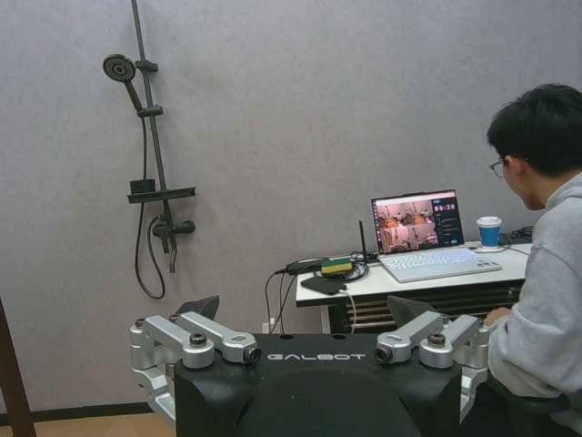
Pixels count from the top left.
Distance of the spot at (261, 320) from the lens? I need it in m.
1.748 m
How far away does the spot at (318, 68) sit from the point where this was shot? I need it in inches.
61.1 in
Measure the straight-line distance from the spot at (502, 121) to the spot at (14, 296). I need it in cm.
222.1 cm
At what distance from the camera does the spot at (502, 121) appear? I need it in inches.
31.1 in
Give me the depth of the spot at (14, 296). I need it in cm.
180.7 cm
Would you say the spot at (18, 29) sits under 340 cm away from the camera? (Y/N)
Y
